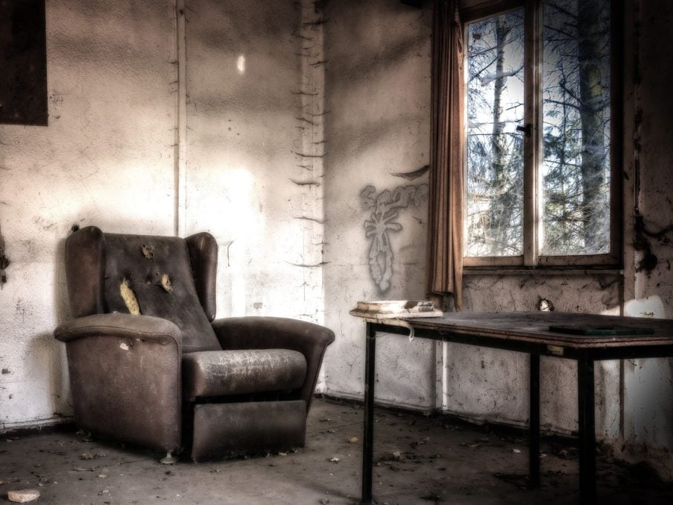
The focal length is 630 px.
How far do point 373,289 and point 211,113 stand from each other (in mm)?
1555

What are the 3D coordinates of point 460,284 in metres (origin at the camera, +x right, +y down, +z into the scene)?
(0.68, 0.18, 3.51)

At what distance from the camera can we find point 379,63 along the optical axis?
4.17 metres

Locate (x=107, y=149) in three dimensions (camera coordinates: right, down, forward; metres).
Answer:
(-1.33, -0.60, 3.62)

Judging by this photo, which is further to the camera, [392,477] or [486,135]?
[486,135]

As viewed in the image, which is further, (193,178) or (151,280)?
(193,178)

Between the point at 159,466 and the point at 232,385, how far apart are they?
472 mm

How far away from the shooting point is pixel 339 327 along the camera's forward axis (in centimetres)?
436

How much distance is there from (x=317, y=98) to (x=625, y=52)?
2185 millimetres

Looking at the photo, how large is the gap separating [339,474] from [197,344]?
1051mm

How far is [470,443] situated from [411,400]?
0.71 meters

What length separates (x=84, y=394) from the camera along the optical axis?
3034 mm

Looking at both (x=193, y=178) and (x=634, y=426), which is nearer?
(x=634, y=426)

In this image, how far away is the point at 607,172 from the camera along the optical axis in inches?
120

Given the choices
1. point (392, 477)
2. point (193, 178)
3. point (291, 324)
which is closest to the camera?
point (392, 477)

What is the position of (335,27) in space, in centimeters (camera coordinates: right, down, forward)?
(-1, -160, 447)

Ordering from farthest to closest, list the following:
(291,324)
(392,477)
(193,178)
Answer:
(193,178) > (291,324) > (392,477)

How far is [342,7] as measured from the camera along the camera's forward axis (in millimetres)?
4412

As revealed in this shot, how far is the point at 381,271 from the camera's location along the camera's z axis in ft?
13.5

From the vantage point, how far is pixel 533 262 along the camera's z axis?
10.9 feet

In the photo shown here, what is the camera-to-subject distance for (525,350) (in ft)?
5.50

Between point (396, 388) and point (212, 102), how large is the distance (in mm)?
2171

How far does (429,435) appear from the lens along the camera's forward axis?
3355 millimetres
